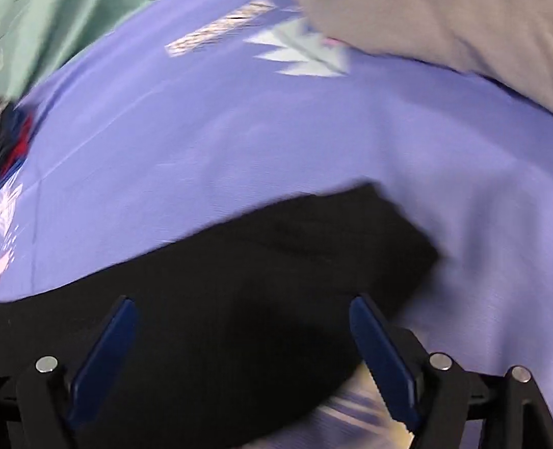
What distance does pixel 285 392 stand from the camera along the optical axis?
152mm

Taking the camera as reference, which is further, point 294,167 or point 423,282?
point 294,167

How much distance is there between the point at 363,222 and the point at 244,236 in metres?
0.08

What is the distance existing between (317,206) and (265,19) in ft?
1.12

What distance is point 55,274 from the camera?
10.91 inches

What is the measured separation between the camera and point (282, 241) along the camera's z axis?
20.8cm

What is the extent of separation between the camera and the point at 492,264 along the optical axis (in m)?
0.15

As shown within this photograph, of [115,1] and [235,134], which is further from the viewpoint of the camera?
[115,1]

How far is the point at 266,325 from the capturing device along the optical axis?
177 millimetres

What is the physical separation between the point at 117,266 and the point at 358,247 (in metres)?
0.20

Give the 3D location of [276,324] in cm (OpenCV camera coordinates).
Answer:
(0.1, 5.8, 17.6)

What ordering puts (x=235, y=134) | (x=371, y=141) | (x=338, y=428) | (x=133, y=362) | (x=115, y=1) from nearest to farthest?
(x=338, y=428), (x=133, y=362), (x=371, y=141), (x=235, y=134), (x=115, y=1)

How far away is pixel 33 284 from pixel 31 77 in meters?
0.49

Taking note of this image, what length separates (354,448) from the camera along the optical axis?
0.12 metres

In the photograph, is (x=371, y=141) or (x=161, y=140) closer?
(x=371, y=141)

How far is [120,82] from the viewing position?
0.41 meters

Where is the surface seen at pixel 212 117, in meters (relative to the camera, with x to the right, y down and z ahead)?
(-0.066, -0.113, 0.313)

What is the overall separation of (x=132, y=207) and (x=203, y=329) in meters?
0.16

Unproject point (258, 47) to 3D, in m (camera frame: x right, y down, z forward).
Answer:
(-0.020, -0.231, 0.364)

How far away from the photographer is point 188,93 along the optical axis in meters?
0.35

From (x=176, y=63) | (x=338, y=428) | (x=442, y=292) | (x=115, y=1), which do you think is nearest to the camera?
(x=338, y=428)

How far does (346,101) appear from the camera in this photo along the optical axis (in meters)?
0.27

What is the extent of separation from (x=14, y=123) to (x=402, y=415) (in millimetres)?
649
